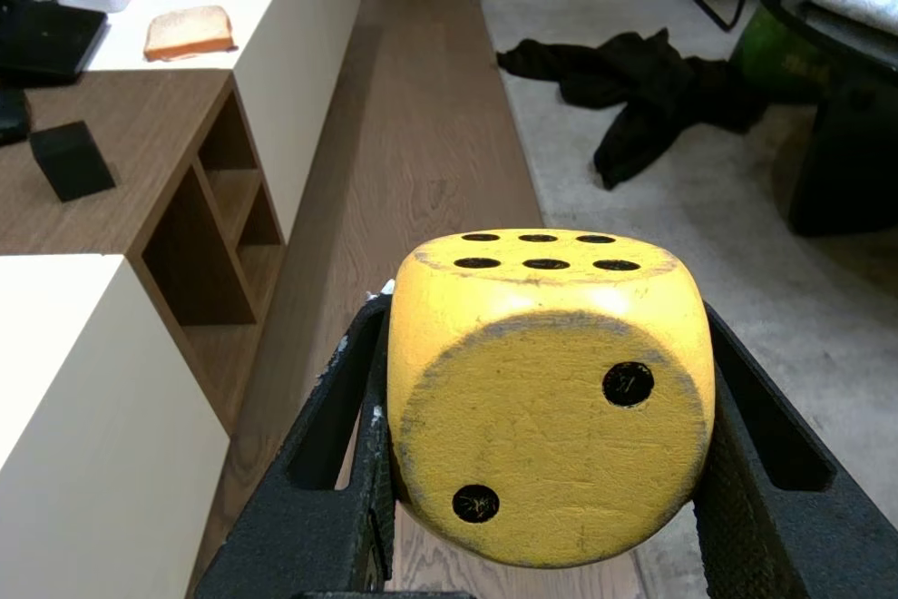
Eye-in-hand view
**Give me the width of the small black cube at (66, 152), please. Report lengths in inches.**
Approx. 1.9 inches.

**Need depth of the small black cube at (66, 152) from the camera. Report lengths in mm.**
Approx. 509 millimeters.

